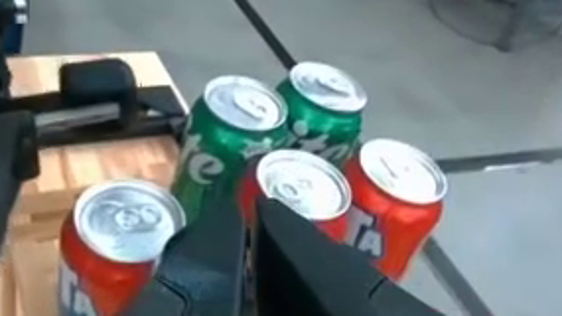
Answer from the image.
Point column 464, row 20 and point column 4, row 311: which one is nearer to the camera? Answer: point column 4, row 311
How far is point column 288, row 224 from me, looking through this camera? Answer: 0.3ft
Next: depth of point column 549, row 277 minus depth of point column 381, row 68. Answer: -2.3ft
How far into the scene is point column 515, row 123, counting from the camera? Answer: 9.0ft
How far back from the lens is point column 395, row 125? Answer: 8.2ft
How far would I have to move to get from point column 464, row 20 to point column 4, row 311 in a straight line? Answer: 10.3ft
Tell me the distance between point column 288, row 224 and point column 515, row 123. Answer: 9.3ft
